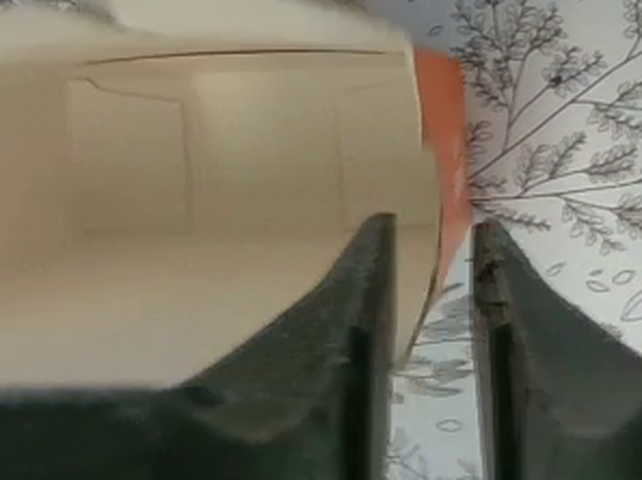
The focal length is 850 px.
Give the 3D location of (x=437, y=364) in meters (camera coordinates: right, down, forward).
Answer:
(0.039, 0.040, 0.280)

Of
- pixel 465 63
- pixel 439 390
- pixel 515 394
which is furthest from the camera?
pixel 439 390

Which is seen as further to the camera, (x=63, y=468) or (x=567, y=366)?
(x=567, y=366)

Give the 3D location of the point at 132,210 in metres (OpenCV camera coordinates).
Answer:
(-0.061, -0.010, 0.292)

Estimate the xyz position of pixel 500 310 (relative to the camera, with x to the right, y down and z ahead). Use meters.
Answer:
(0.021, 0.008, 0.100)

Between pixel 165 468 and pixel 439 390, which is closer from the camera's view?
pixel 165 468

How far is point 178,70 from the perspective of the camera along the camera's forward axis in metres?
0.277

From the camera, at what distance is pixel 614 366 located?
0.083 meters

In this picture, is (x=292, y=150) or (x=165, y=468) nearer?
(x=165, y=468)

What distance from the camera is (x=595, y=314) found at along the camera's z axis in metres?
0.265

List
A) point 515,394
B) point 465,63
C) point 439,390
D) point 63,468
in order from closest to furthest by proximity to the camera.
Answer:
point 63,468 → point 515,394 → point 465,63 → point 439,390

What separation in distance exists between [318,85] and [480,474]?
13.8 cm

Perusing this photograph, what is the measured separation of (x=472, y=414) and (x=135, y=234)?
12.6 centimetres

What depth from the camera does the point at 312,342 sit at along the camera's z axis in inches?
3.69

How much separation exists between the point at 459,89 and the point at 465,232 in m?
0.046

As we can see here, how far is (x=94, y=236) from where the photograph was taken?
0.293 m

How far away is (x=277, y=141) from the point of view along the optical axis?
10.80 inches

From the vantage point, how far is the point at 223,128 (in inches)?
10.94

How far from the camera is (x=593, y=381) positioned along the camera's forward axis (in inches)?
3.09

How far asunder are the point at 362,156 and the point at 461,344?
6.9 centimetres

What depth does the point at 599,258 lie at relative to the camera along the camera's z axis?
0.855 feet

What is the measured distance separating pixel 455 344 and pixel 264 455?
237 millimetres

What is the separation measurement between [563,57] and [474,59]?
0.091 ft
